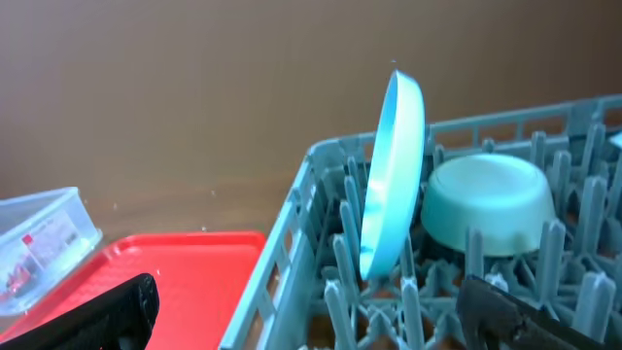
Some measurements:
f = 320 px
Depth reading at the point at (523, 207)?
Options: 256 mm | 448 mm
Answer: 256 mm
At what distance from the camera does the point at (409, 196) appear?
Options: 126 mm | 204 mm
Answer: 204 mm
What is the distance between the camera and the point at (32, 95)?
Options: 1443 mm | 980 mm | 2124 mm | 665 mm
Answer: 665 mm
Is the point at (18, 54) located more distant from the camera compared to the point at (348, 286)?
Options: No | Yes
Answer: Yes
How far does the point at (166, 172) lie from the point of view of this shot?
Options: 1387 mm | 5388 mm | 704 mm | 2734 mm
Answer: 704 mm
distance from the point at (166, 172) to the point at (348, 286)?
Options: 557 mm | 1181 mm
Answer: 557 mm
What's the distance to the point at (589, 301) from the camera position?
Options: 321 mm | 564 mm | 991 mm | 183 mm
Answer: 183 mm
